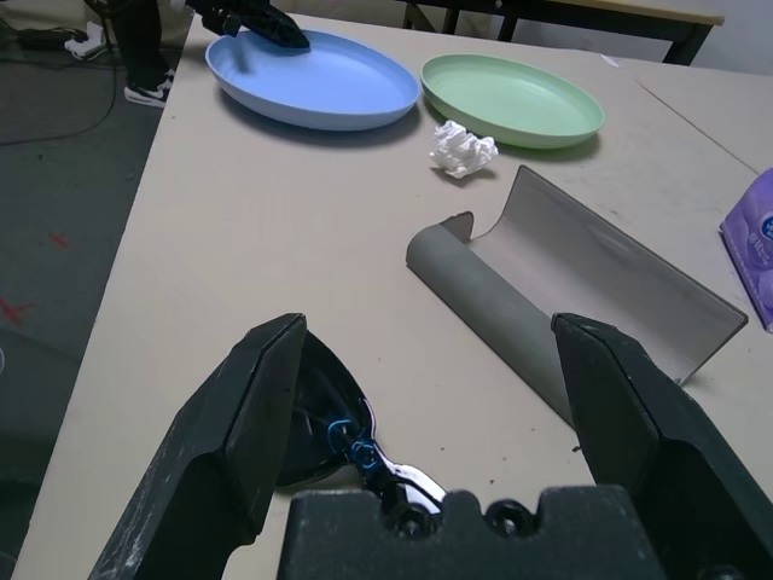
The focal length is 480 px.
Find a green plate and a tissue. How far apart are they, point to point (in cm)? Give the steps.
Green plate: pixel (511, 102), depth ≈ 50.0 cm
Tissue: pixel (460, 151), depth ≈ 36.4 cm
Offset in the image plane ≈ 11.9 cm
Depth offset = 50.0 - 36.4 = 13.6 cm
Distance = √(offset in the image plane² + depth offset²) = √(11.9² + 13.6²) = 18.1 cm
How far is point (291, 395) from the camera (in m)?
0.113
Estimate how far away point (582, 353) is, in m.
0.105
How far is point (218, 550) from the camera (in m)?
0.081
